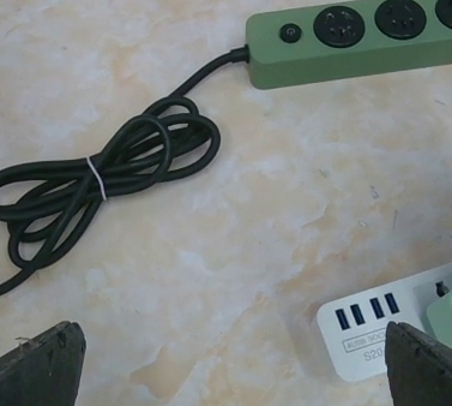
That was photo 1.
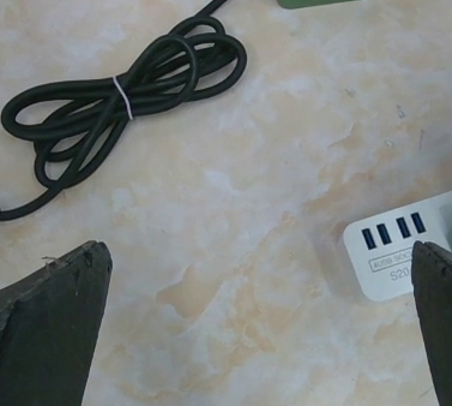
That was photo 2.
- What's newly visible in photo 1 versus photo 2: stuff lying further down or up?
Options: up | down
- up
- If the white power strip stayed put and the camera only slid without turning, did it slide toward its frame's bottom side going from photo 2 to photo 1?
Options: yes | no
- no
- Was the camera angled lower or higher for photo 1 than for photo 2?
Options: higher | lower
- higher
